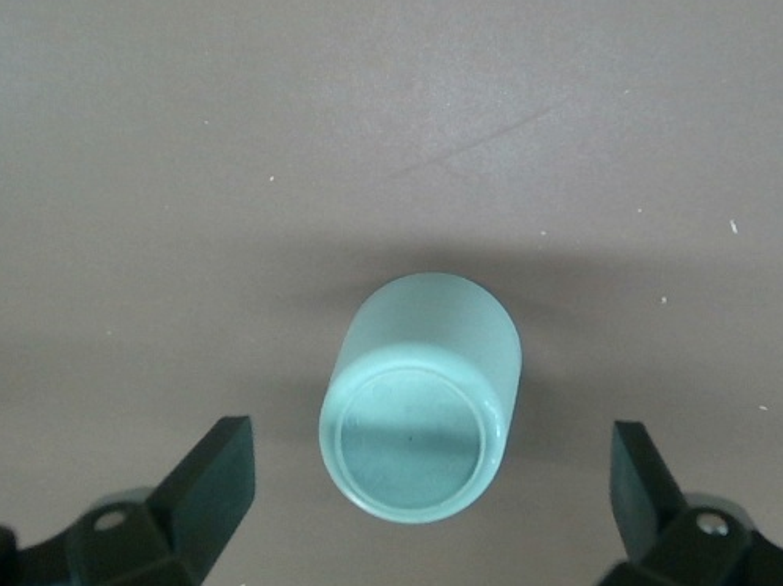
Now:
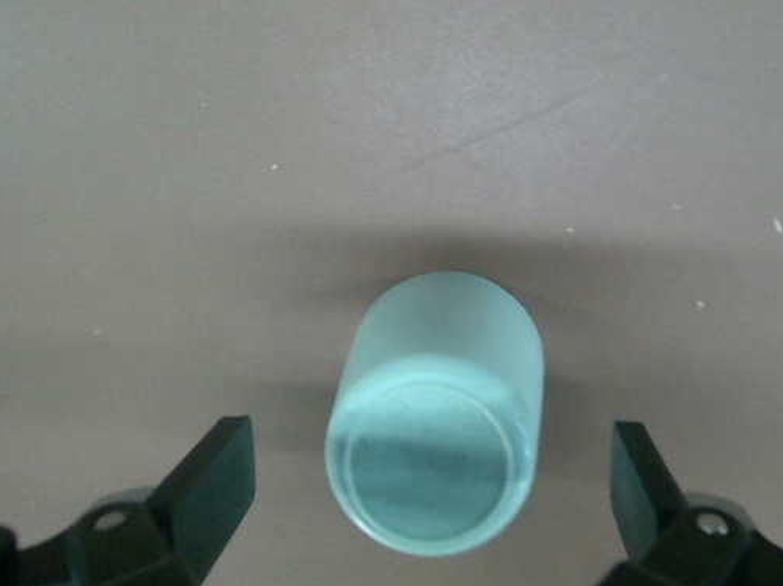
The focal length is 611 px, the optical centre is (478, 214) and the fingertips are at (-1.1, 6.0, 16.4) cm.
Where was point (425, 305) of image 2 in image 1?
[409, 301]
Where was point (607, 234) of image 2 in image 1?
[578, 237]
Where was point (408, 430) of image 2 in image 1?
[391, 410]
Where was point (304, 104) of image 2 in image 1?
[298, 121]
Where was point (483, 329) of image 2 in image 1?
[461, 321]
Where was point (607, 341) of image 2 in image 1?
[581, 337]
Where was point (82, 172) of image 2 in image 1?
[94, 184]
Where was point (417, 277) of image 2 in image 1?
[403, 278]
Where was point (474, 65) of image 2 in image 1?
[453, 83]
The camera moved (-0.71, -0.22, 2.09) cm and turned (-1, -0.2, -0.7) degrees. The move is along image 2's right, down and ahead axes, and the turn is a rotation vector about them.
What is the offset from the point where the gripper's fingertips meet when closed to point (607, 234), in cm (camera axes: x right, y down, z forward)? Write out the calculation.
Same point in image 1: (578, 237)
Lens distortion: small
Corrected for the turn = (578, 237) rotated by (1, 0.2, 0.7) degrees = (580, 228)
Parallax in x = 580 - 607 = -27 px
Pixels from centre = 580 - 478 = 102 px
Depth = (focal length * move right - pixels from centre * move ahead) / parallax = (611 * (-0.71) - 102 * 2.09) / (-27) = (-433.81 - 213.18) / (-27) = -646.99 / (-27) = 24.0 cm
Right of the camera = (x - centre x) * depth / focal length = (607 - 478) * 24.0 / 611 = 5.1 cm
Down from the camera = (y - centre y) * depth / focal length = (234 - 214) * 24.0 / 611 = 0.8 cm
From the fingertips = (right, down, depth) - fingertips = (5.1, 0.8, 24.0) - (-1.1, 6.0, 16.4) = (6.2, -5.2, 7.6) cm
Between the fingers? no
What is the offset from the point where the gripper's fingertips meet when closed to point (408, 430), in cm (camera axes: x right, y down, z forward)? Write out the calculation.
Same point in image 1: (391, 410)
Lens distortion: small
Corrected for the turn = (391, 410) rotated by (1, 0.2, 0.7) degrees = (391, 397)
Parallax in y = 397 - 430 = -33 px
Pixels from centre = 397 - 214 = 183 px
Depth = (focal length * move down - pixels from centre * move ahead) / parallax = (611 * (-0.22) - 183 * 2.09) / (-33) = (-134.42 - 382.47) / (-33) = -516.89 / (-33) = 15.7 cm
Right of the camera = (x - centre x) * depth / focal length = (408 - 478) * 15.7 / 611 = -1.8 cm
Down from the camera = (y - centre y) * depth / focal length = (430 - 214) * 15.7 / 611 = 5.6 cm
From the fingertips = (right, down, depth) - fingertips = (-1.8, 5.6, 15.7) - (-1.1, 6.0, 16.4) = (-0.7, -0.4, -0.7) cm
Between the fingers? yes
